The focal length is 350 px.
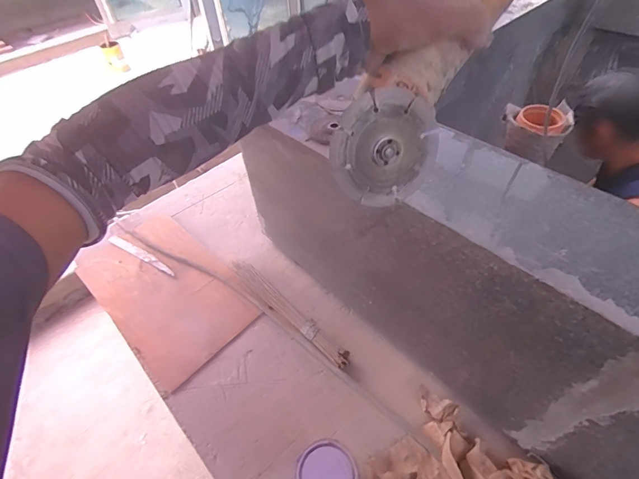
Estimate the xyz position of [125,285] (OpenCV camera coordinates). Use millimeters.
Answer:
(-532, 126, 968)

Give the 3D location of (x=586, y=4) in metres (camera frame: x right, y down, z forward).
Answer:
(0.974, -0.856, 1.289)

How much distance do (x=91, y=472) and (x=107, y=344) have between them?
541 mm

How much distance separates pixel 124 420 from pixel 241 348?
3.612ft

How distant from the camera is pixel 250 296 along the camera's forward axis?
93.2cm

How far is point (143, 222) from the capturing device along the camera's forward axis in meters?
1.166

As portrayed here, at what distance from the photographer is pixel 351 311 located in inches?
35.17

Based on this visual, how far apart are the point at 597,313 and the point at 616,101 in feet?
3.178

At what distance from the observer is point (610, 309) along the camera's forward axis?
0.378 metres

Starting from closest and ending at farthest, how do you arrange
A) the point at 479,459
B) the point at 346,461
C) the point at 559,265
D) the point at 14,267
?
the point at 14,267
the point at 559,265
the point at 346,461
the point at 479,459

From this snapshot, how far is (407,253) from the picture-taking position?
0.560 m

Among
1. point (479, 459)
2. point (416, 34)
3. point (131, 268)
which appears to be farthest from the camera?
point (131, 268)

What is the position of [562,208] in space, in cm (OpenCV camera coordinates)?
(32.9, -4.2, 47.9)

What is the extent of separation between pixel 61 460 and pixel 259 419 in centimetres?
128.8

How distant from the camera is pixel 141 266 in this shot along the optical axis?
1012 mm

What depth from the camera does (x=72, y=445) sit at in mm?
1483

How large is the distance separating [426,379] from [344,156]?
0.607 metres

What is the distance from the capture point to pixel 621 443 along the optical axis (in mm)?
457

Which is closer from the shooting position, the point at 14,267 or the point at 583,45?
the point at 14,267

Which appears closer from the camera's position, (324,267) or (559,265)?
(559,265)

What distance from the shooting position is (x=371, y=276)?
70.4 cm

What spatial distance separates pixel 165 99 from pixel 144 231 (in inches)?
38.29
